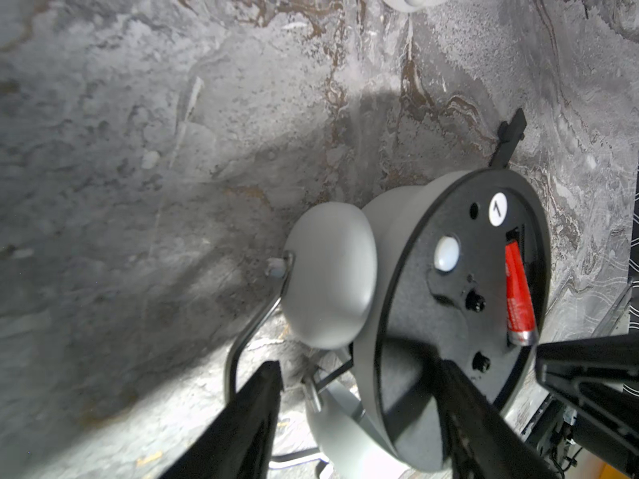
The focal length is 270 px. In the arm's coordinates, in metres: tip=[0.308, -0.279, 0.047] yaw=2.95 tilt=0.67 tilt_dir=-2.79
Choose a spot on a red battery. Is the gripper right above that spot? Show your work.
Red battery: at (522, 331)
Spot straight below the gripper: (359, 378)
Error right in the image ≈ 0.075 m
Error up in the image ≈ 0.002 m
Image right, in the arm's axes = (cos(yaw), sin(yaw)) = (cos(2.95), sin(2.95)) = (-0.982, 0.190)
Image up, in the arm's axes = (-sin(yaw), cos(yaw)) = (-0.190, -0.982)
Move = error right × image right + error up × image up = 0.075 × (-0.982, 0.190) + 0.002 × (-0.190, -0.982) = (-0.074, 0.012) m
Target = tip + move = (0.308, -0.279) + (-0.074, 0.012) = (0.234, -0.267) m
Length of the move = √((-0.074)² + 0.012²) = 0.075 m
Lined up (within 0.02 m)? 0.075 ≥ 0.02, so no
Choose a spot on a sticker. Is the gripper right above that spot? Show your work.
Sticker: at (499, 203)
Spot straight below the gripper: (359, 378)
Error right in the image ≈ 0.059 m
Error up in the image ≈ 0.056 m
Image right, in the arm's axes = (cos(yaw), sin(yaw)) = (cos(2.95), sin(2.95)) = (-0.982, 0.190)
Image up, in the arm's axes = (-sin(yaw), cos(yaw)) = (-0.190, -0.982)
Move = error right × image right + error up × image up = 0.059 × (-0.982, 0.190) + 0.056 × (-0.190, -0.982) = (-0.069, -0.044) m
Target = tip + move = (0.308, -0.279) + (-0.069, -0.044) = (0.239, -0.323) m
Length of the move = √((-0.069)² + (-0.044)²) = 0.082 m
Lined up (within 0.02 m)? 0.082 ≥ 0.02, so no
